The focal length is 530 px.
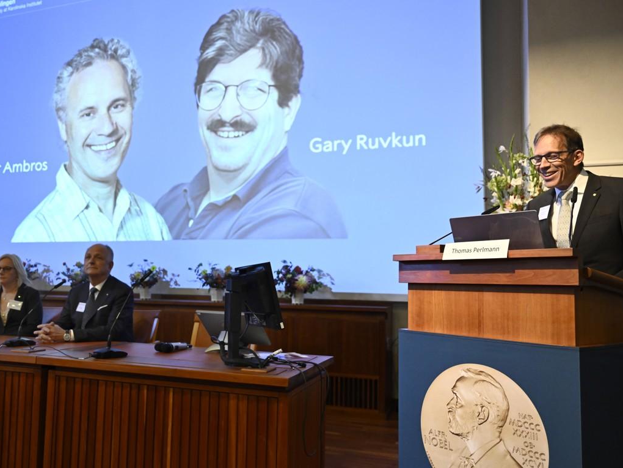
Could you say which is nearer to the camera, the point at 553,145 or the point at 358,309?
the point at 553,145

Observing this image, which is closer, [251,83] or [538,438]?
[538,438]

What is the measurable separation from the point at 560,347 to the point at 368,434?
8.23 ft

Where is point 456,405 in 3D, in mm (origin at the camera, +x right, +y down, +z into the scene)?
(385, 456, 1434)

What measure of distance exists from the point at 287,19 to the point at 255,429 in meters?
3.76

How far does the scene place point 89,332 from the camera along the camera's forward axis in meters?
3.02

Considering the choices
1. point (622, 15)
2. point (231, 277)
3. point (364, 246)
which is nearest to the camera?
point (231, 277)

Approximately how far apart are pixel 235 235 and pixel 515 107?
2.55 metres

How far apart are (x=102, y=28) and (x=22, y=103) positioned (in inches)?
48.2

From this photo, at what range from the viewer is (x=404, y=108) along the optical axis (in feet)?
14.2

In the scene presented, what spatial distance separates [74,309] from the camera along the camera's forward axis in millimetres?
3408

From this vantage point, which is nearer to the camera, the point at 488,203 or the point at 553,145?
the point at 553,145

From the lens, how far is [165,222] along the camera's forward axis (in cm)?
498

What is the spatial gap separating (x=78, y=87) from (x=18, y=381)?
381 centimetres

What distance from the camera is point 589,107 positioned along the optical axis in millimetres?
3554

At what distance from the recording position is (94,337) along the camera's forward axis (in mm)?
3052

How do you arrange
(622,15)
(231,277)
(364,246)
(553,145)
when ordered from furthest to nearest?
(364,246), (622,15), (231,277), (553,145)

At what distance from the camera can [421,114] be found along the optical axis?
4.29 m

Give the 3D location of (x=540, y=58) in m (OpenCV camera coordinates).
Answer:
(1.55, -1.19, 3.69)

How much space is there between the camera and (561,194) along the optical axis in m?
2.01

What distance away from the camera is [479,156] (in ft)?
13.6

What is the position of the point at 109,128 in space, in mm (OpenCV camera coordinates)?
(-2027, -1052, 5183)

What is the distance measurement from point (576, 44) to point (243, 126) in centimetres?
265
